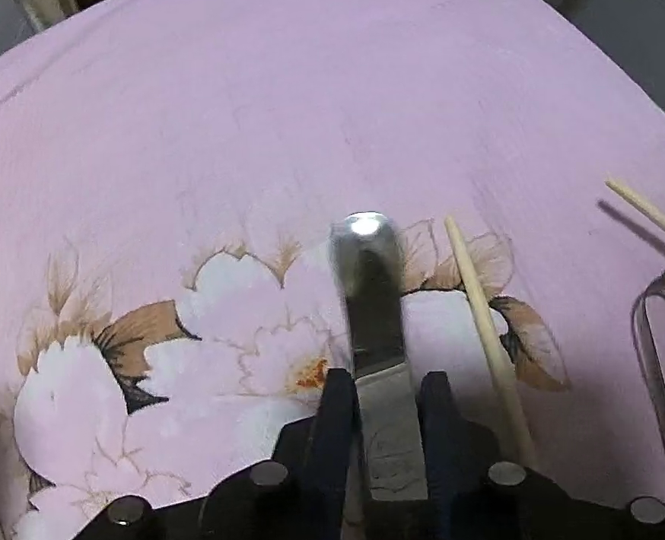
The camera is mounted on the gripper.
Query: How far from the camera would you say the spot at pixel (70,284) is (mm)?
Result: about 153 mm
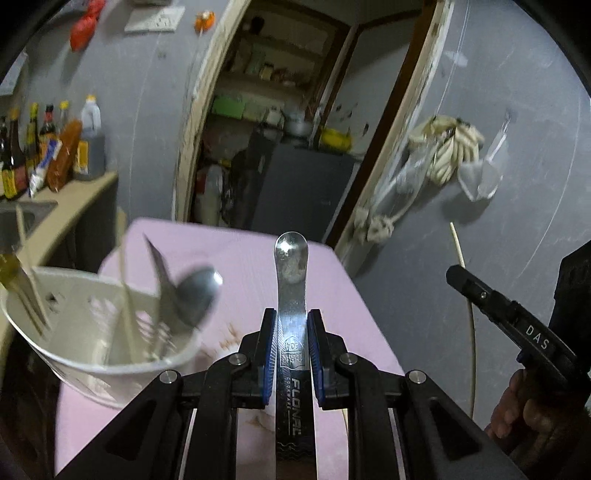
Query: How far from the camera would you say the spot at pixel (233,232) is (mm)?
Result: about 469 mm
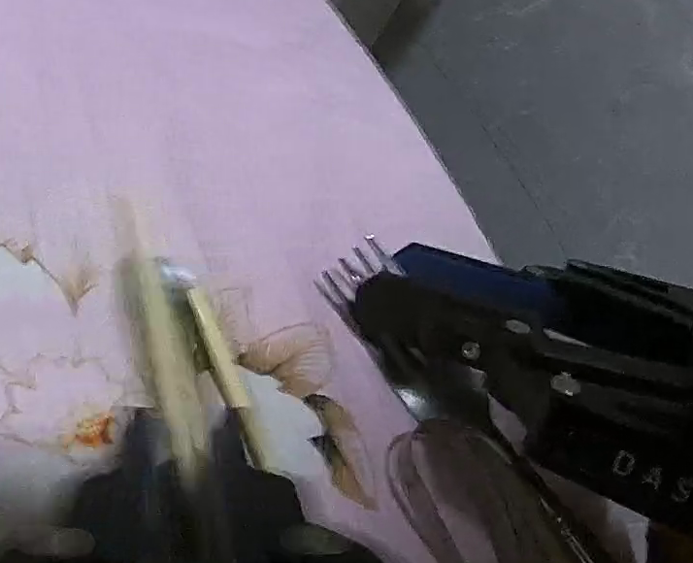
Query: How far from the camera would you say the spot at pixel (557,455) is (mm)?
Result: about 126 mm
